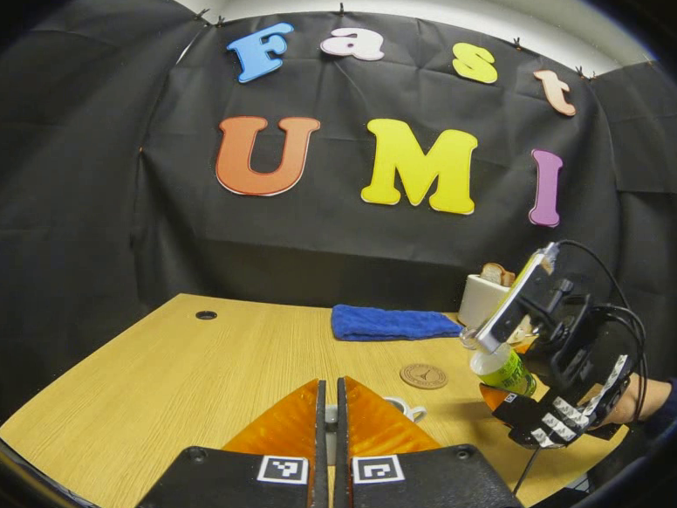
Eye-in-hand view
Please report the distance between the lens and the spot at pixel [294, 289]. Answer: Estimated at 787 millimetres.
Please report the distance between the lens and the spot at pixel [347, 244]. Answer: Estimated at 772 millimetres.
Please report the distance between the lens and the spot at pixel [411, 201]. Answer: Estimated at 774 millimetres.
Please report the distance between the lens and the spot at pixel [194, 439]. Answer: Estimated at 218 millimetres.
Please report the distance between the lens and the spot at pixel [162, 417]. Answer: Estimated at 237 millimetres.
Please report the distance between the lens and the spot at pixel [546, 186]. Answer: Estimated at 734 millimetres.
